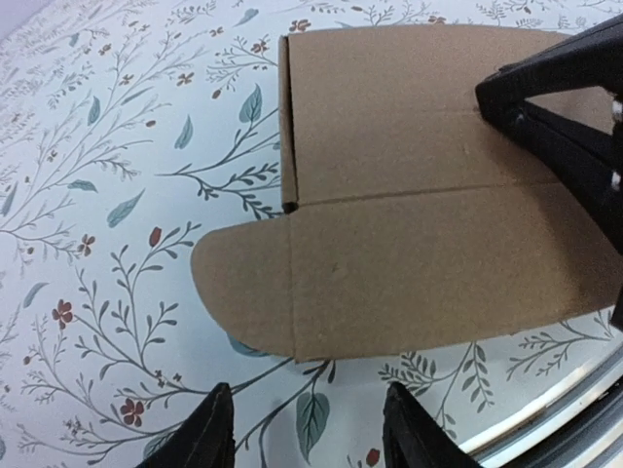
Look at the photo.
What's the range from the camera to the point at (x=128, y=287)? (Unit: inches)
It's roughly 6.4 inches from the lens.
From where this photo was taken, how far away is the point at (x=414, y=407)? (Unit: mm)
76 millimeters from the camera.
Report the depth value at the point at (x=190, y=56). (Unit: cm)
The camera is 22.1 centimeters from the point at (x=190, y=56).
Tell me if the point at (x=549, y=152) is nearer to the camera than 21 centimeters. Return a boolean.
True
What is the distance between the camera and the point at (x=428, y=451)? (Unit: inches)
Around 2.3 inches.
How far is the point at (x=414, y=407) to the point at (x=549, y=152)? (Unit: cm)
About 8.9 centimeters.
